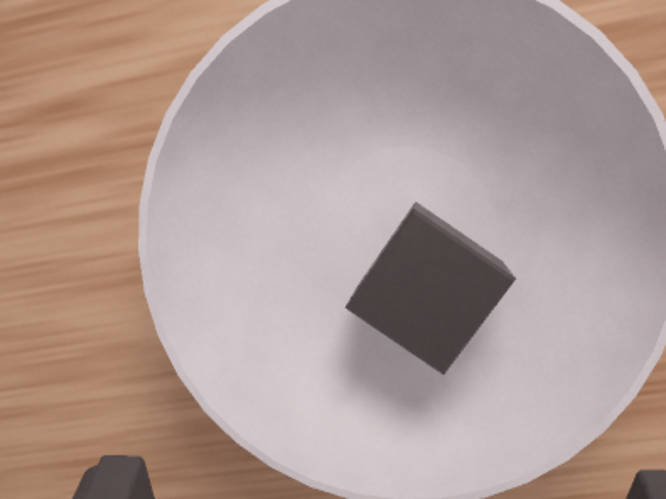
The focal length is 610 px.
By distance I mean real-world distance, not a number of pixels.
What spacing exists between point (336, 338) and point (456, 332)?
2.62 inches

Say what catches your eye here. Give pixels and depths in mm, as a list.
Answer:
- bowl [336,179]: 253 mm
- block [430,289]: 209 mm

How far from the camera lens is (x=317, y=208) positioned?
0.256m

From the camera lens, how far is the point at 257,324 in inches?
10.01

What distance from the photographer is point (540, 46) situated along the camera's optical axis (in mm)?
209

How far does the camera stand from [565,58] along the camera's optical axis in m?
0.206

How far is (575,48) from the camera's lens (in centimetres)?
20.0

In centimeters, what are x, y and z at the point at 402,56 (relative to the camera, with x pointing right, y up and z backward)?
(2.6, 7.2, -23.1)

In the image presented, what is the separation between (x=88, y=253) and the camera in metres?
0.279

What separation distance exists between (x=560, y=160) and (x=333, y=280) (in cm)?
10.3

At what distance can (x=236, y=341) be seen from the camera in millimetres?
249

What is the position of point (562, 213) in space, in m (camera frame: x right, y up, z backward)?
(0.090, 0.014, -0.235)

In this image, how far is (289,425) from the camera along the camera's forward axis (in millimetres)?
242

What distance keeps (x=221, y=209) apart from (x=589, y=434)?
0.530 feet

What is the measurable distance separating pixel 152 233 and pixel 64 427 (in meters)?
0.129
